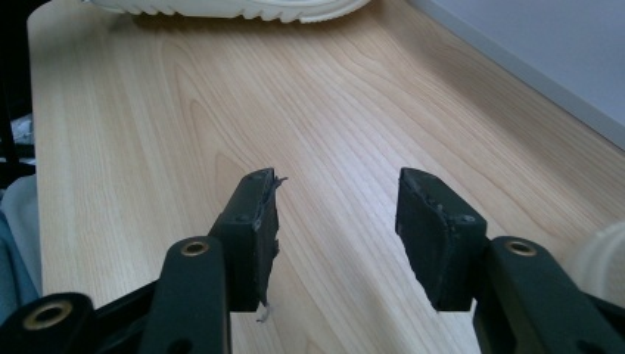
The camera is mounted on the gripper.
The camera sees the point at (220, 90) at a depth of 24.3 cm.
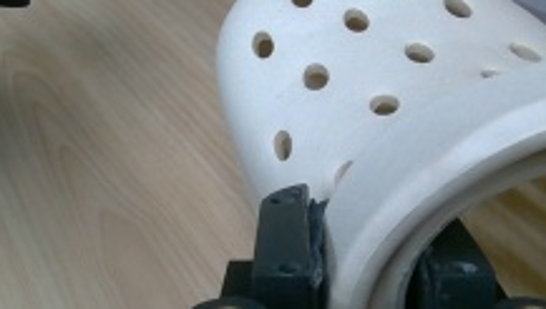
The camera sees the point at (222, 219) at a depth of 23.7 cm.
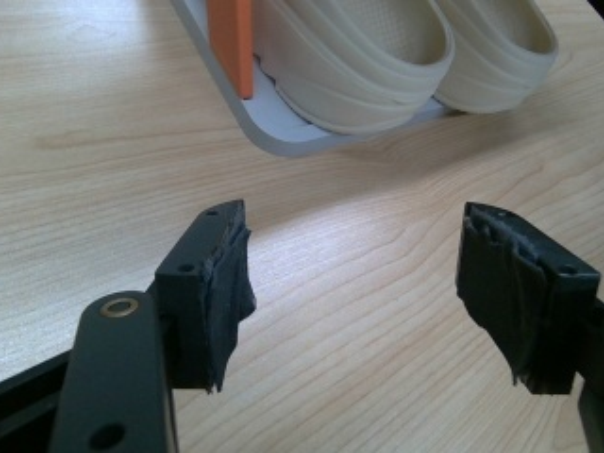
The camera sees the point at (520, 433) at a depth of 19.3 cm.
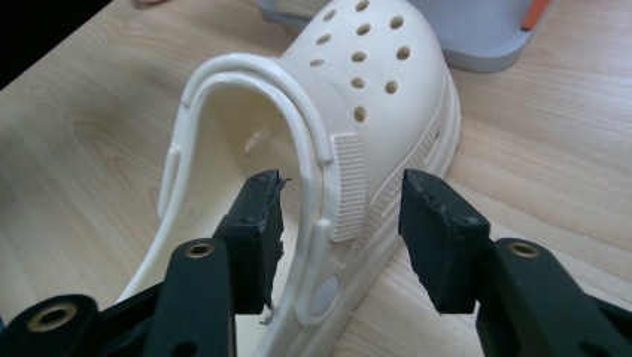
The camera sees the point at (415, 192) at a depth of 8.9 cm.
